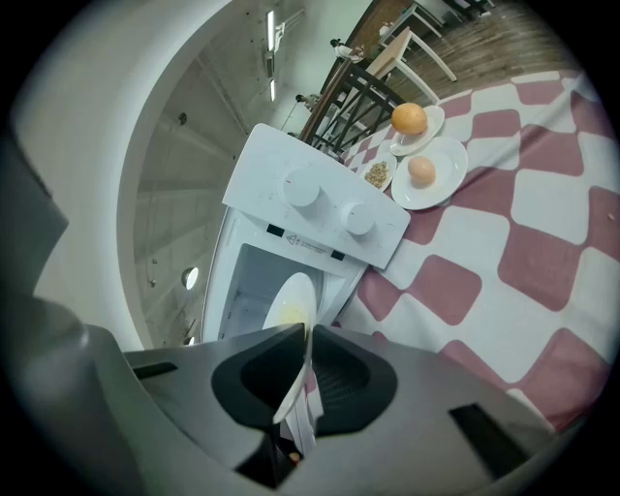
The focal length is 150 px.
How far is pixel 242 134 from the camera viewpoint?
10.119 feet

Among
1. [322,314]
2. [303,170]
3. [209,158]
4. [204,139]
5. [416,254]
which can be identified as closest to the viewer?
[303,170]

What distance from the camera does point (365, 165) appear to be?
1.346 ft

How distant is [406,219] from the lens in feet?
0.638

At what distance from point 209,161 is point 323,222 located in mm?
3792

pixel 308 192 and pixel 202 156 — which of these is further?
pixel 202 156

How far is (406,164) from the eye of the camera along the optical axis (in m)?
0.239

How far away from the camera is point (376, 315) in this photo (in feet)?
0.693

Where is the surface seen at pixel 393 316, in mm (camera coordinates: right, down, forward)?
(121, 100, 183)

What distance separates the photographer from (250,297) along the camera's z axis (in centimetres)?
48.6

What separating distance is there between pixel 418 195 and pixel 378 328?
0.223m

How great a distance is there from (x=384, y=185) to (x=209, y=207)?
4393mm

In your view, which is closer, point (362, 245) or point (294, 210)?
point (294, 210)

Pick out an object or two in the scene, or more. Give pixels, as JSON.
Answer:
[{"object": "plate", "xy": [294, 305]}]

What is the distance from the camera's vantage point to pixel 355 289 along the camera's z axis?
279 mm

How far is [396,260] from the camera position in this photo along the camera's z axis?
8.48 inches

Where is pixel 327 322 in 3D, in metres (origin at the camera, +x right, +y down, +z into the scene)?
(0.036, 0.149, 0.271)

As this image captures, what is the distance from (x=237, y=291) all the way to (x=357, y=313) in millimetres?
414
